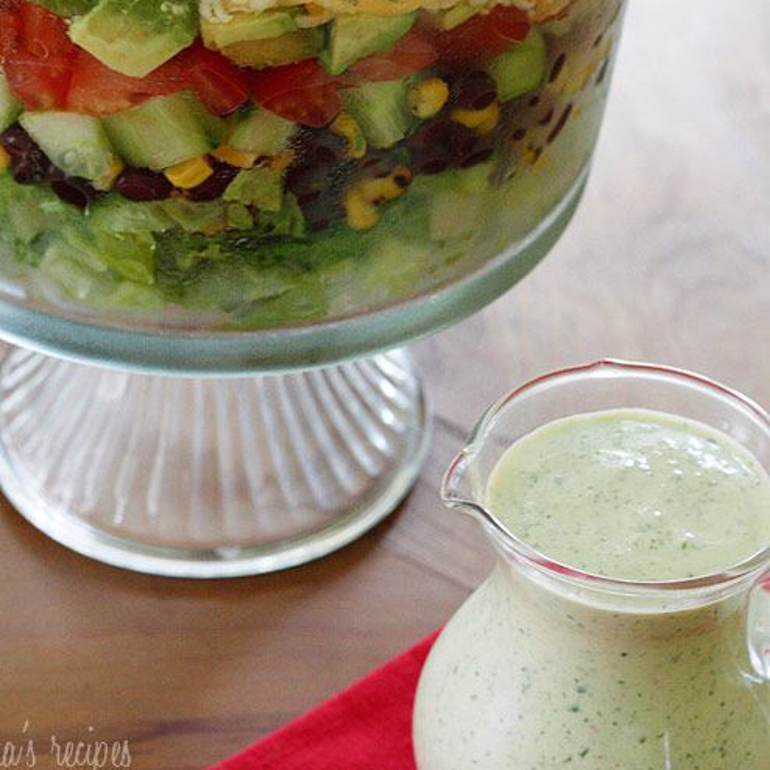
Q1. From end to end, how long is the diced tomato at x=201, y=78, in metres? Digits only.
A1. 0.019

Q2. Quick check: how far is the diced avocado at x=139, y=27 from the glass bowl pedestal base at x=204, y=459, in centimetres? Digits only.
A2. 20.9

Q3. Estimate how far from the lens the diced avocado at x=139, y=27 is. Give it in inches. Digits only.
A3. 22.4

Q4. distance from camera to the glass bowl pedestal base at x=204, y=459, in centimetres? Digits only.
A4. 75.0

